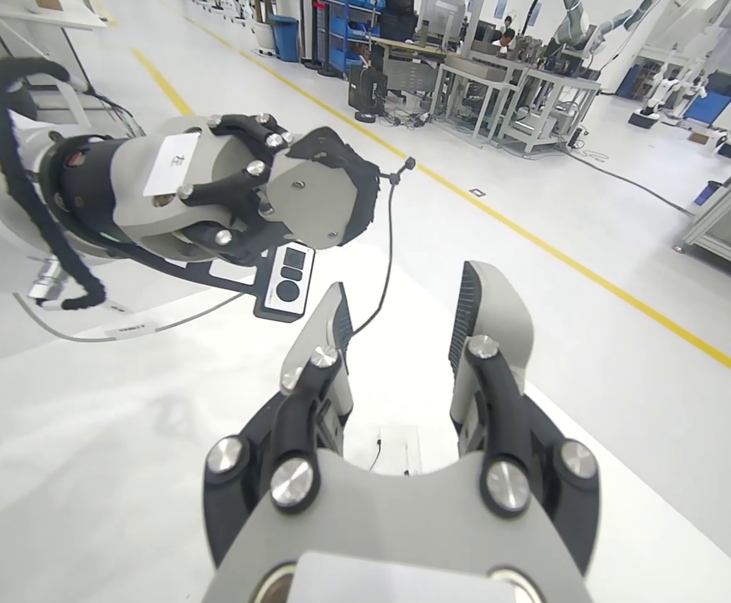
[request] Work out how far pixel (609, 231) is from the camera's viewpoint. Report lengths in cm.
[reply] 212.3 centimeters
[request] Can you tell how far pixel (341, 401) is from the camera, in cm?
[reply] 9.1 centimeters
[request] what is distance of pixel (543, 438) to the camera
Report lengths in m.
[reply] 0.066 meters
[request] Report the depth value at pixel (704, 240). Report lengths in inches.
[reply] 74.1 inches
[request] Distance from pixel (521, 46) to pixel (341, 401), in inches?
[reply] 180.6 inches
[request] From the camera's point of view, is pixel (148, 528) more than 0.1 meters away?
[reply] yes
